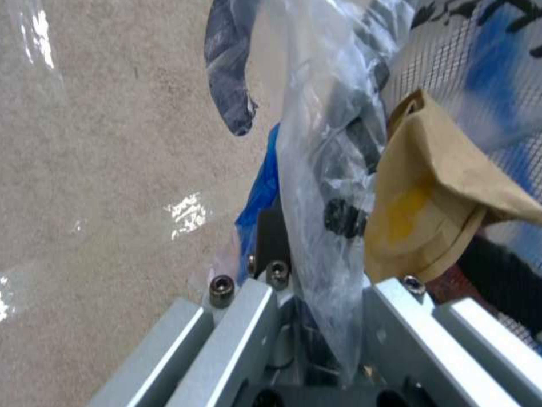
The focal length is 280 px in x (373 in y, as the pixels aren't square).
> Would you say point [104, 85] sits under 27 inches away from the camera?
yes
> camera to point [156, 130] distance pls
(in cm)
46.0
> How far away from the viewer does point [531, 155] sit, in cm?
16.9
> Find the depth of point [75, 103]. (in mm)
409
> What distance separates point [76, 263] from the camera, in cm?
36.6
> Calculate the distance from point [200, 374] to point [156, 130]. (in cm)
44.8
